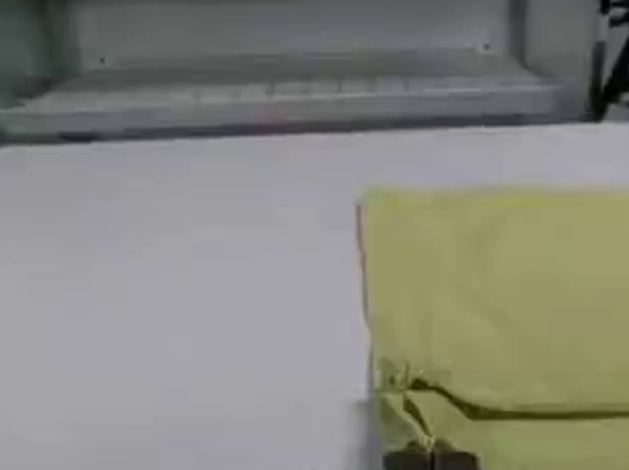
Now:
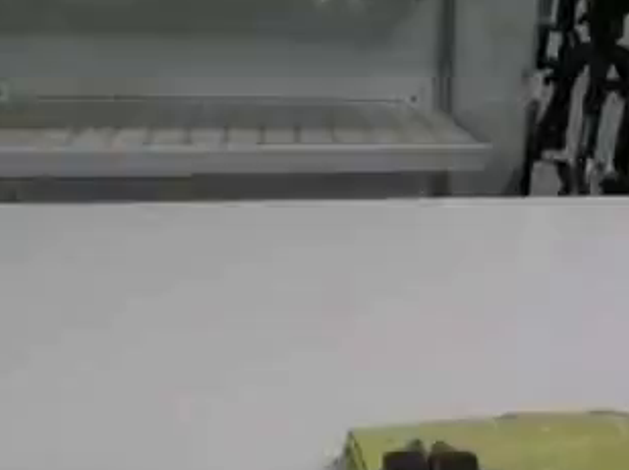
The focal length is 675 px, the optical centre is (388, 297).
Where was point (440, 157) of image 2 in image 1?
[511, 101]
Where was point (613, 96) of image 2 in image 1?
out of view
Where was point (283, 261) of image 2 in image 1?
[345, 181]
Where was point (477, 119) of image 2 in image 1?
[547, 63]
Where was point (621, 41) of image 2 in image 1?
out of view
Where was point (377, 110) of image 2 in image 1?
[451, 60]
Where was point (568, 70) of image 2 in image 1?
out of view
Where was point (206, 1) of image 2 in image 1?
out of view
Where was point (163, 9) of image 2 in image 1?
out of view
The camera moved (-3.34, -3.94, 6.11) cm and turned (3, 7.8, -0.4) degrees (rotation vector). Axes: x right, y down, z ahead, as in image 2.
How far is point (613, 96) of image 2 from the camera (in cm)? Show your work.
In image 1: out of view, so can't triangulate
Depth by eye ~ 115.2 cm
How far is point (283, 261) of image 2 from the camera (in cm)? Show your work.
In image 1: (345, 181)
Lens distortion: small
With the camera's turn undone = (345, 181) rotated by (-3, -7.8, 0.4) degrees = (253, 215)
Shift in y = 215 - 261 = -46 px
Pixels from centre = 215 - 297 = -82 px
Depth = (focal length * move down - pixels from centre * move ahead) / shift = (675 * (-3.94) - (-82) * 6.11) / (-46) = (-2659.5 - (-501.02)) / (-46) = -2158.48 / (-46) = 46.9 cm
